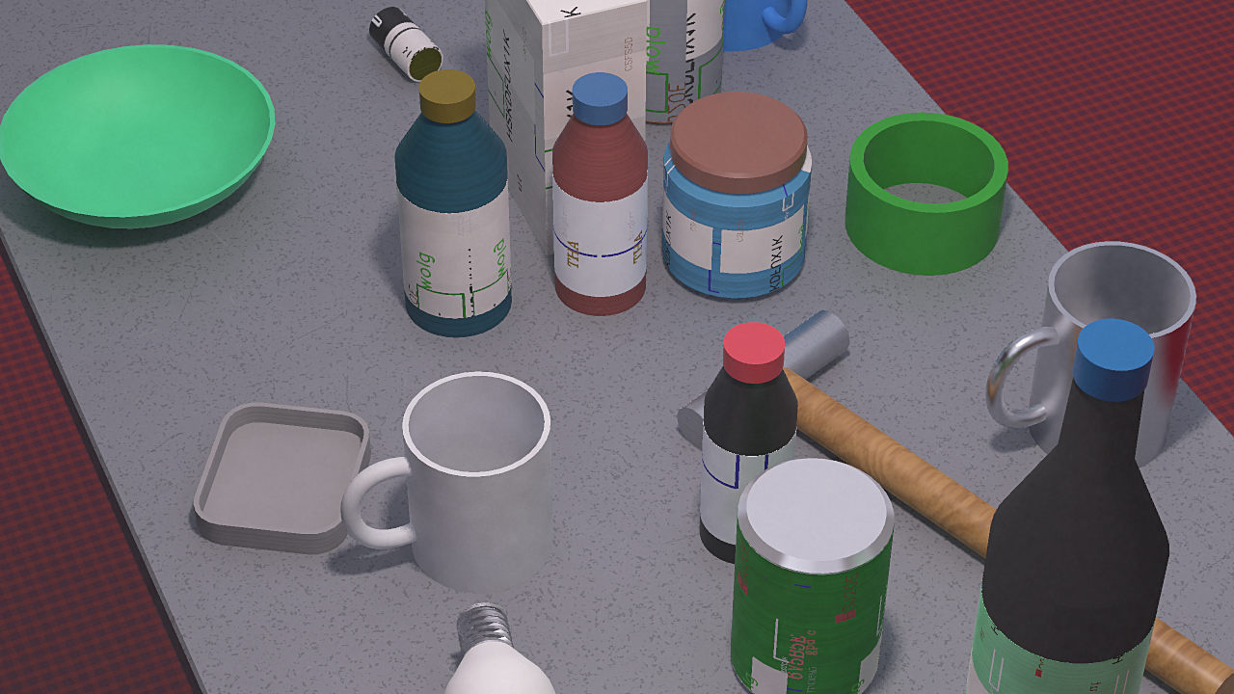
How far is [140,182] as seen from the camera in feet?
5.103

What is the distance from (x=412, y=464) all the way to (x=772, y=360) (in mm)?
187

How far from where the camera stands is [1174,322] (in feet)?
4.514

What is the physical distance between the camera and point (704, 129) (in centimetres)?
145.0

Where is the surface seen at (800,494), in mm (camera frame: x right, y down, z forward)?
(87, 70, 1225)

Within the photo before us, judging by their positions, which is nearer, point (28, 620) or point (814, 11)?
point (814, 11)

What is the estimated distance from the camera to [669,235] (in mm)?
1480

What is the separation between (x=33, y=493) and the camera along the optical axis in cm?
233.3

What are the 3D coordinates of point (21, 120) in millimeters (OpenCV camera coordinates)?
(-358, -137, 1558)

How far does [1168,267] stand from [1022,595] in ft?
1.104

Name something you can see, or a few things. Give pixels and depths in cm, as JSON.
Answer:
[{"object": "mug", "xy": [1089, 298], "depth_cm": 139.8}]

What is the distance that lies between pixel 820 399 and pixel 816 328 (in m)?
0.055

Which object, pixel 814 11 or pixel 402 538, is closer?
pixel 402 538

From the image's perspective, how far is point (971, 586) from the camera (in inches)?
52.35

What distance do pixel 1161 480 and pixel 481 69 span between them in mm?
520

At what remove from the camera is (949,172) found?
1552 mm

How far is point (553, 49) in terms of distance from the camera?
4.636 ft

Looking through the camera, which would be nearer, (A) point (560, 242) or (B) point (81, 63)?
(A) point (560, 242)
